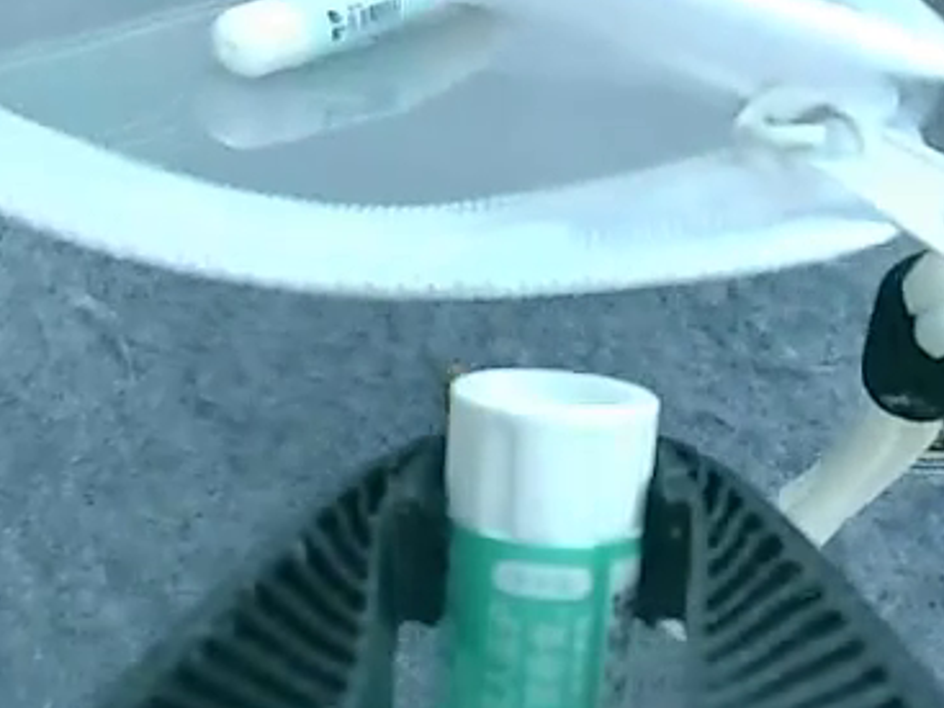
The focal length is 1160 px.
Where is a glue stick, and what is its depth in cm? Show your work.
Location: (549, 444)
Edge pixels: (447, 616), (629, 627)
Span in the image = √((629 − 447)² + (627 − 616)²) = 182 px
True span ≈ 1.7 cm
Distance from the camera = focal length × true span / span in the image = 1160 × 1.7 / 182 = 10.8 cm
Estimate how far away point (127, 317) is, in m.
0.28
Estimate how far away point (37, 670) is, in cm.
25.4
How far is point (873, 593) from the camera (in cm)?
24.9
